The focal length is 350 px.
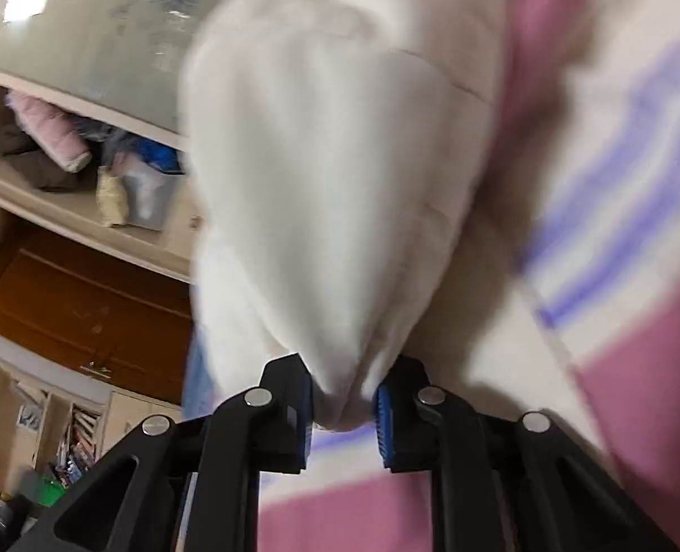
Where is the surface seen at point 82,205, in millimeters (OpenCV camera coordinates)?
(-1176, -288, 1226)

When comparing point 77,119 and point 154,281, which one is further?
point 154,281

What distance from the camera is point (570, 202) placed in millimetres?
90

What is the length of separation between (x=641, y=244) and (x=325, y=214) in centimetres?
8.7

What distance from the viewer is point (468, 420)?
2.77 inches

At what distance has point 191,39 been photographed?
0.78m

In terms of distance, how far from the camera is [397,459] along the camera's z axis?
0.226 ft

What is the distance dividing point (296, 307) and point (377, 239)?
0.03 meters

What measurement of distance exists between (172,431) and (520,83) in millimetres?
150

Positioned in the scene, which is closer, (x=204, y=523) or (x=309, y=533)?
(x=204, y=523)

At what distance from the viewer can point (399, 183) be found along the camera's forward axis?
8.3 centimetres

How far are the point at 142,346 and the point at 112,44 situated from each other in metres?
1.66

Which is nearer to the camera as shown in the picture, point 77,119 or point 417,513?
point 417,513

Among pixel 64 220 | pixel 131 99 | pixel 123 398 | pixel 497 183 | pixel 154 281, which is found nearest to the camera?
pixel 497 183

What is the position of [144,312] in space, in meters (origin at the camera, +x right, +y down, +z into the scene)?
(-1.281, 0.261, 2.012)

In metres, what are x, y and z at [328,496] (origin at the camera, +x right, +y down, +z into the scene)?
(-0.006, 0.102, 0.136)

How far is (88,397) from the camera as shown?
4.905 ft

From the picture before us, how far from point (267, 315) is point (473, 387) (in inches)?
2.74

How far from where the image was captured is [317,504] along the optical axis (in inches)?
5.46

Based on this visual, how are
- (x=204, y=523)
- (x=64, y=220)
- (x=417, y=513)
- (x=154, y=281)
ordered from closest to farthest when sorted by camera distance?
(x=204, y=523) → (x=417, y=513) → (x=64, y=220) → (x=154, y=281)

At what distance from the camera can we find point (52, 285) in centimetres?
165.5

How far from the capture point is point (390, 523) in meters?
0.11
